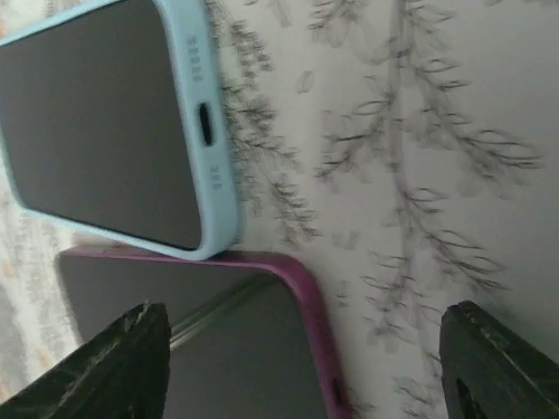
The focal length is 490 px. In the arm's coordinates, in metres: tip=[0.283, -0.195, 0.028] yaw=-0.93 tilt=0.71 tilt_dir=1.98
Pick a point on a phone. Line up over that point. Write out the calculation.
Phone: pixel (103, 79)
Where the gripper would land: (364, 283)
Offset right in the picture ≈ -0.084 m
Offset up in the picture ≈ 0.041 m
Picture right, in the arm's axes = (cos(yaw), sin(yaw)) = (cos(-0.93), sin(-0.93)) = (0.598, -0.802)
Picture up, in the arm's axes = (-sin(yaw), cos(yaw)) = (0.802, 0.598)
Move = offset right · picture right + offset up · picture up = -0.084 · (0.598, -0.802) + 0.041 · (0.802, 0.598) = (-0.017, 0.092) m
New position = tip + move = (0.283, -0.195) + (-0.017, 0.092) = (0.266, -0.103) m
Distance to move = √((-0.017)² + 0.092²) = 0.094 m
Lined up to begin with (within 0.02 m)? 0.094 ≥ 0.02, so no
